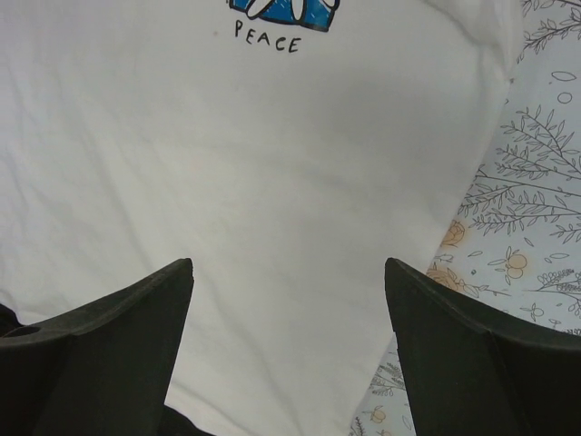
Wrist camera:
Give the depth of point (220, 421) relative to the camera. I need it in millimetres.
Close to 357 mm.
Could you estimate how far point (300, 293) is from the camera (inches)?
11.0 in from the camera.
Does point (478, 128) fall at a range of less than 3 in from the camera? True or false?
False.
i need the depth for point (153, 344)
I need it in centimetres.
Its depth is about 10.7 cm.
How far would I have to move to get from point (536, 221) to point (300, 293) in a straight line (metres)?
Approximately 0.165 m.
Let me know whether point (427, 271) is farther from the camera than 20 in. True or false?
False.
